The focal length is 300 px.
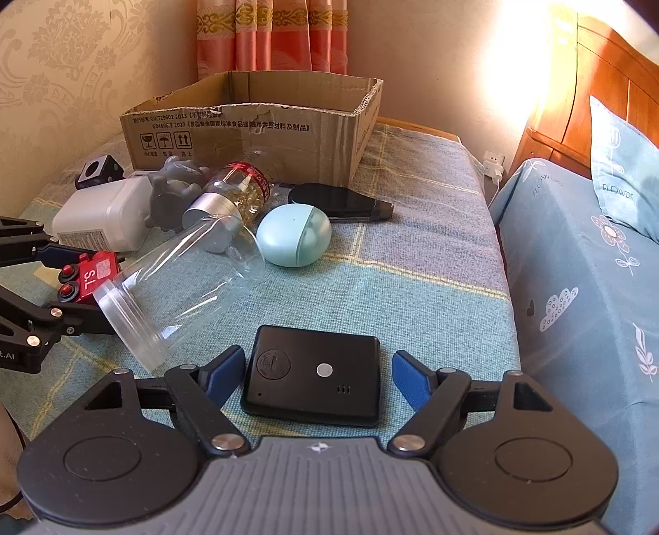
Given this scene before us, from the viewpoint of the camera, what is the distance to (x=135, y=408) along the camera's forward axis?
0.204 ft

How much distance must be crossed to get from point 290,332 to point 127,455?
0.118 meters

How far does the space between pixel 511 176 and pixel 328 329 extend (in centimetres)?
106.1

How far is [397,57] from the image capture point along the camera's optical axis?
32.58 inches

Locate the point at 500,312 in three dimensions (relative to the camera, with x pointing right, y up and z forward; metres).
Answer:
(0.128, -0.022, 0.189)

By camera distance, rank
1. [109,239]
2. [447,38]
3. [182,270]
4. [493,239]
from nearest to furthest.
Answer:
1. [182,270]
2. [109,239]
3. [493,239]
4. [447,38]

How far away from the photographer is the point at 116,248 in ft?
0.653

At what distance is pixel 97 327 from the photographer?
144mm

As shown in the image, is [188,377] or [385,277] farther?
[385,277]

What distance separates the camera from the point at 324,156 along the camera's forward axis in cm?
24.0

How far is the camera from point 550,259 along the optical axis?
1.852ft

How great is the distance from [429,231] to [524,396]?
19.4 cm

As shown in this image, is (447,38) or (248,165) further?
(447,38)

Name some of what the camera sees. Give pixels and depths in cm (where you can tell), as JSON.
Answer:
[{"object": "cardboard box", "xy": [255, 128], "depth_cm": 23.3}, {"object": "checked blanket", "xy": [412, 264], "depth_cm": 21.7}, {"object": "mint case", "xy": [293, 236], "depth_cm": 19.7}, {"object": "clear jar", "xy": [181, 284]}]

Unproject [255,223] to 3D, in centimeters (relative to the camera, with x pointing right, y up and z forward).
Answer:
(-5.1, 4.7, 24.0)

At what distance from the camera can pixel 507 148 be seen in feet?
3.082

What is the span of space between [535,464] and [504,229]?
1032 mm

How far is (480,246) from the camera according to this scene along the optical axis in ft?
0.772
